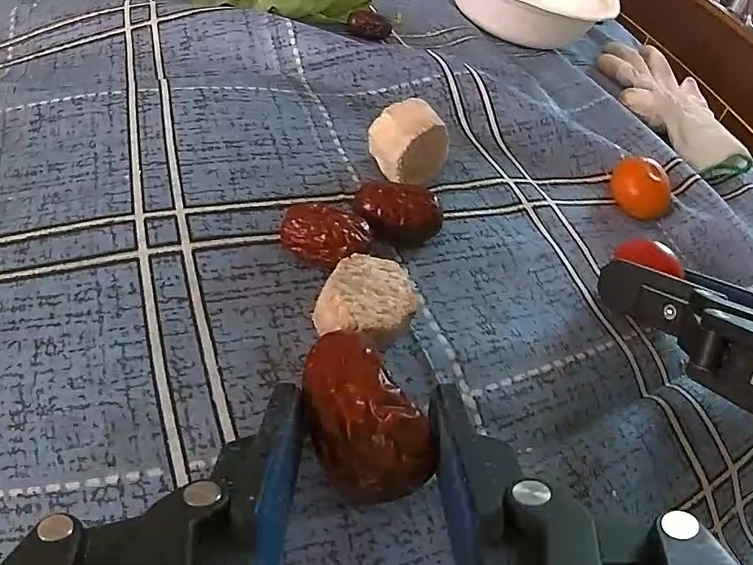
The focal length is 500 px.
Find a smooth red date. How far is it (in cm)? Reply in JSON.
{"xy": [376, 444], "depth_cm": 10.2}
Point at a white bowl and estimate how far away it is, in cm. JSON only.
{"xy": [524, 9], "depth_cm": 29.5}
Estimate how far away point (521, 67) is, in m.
0.307
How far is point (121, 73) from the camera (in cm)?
20.3
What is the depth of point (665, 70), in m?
0.345
